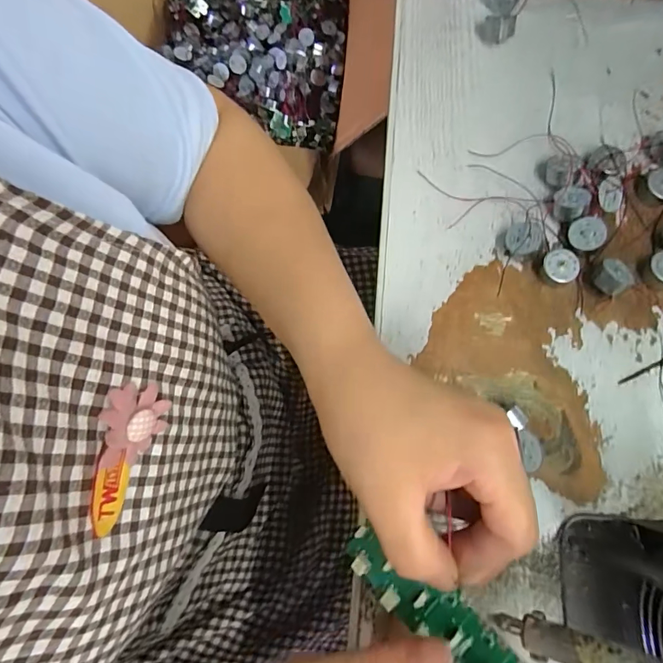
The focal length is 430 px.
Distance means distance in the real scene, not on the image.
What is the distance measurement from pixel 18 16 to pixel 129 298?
4.79 inches

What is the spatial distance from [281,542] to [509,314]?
13.46 inches

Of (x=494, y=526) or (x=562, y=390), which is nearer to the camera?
(x=494, y=526)

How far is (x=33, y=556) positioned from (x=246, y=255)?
165 millimetres

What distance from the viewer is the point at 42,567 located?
0.557 ft

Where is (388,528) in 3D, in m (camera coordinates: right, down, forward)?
(0.023, 0.078, 0.171)

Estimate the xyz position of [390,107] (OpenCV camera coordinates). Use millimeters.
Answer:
(47, -174, 322)

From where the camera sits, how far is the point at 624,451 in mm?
253

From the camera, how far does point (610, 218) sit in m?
0.278

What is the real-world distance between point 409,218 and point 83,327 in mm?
210

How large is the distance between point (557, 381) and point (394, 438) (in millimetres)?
155

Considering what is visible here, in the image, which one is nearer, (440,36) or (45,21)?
(45,21)

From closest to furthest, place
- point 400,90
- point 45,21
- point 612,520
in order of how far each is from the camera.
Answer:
point 45,21 < point 612,520 < point 400,90

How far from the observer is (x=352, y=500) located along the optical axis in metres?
0.484

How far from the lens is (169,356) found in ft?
0.743

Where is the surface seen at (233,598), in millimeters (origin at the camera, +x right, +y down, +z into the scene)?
(-91, 254, 426)

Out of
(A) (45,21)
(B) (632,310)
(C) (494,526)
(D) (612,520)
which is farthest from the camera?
(B) (632,310)

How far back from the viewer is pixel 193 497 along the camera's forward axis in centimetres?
25.9

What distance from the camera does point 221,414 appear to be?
0.906 feet

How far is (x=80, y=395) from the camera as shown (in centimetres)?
19.1

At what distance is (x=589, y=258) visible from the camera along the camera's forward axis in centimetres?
28.0

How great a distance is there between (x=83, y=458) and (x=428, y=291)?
0.682ft

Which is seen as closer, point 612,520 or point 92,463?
point 92,463
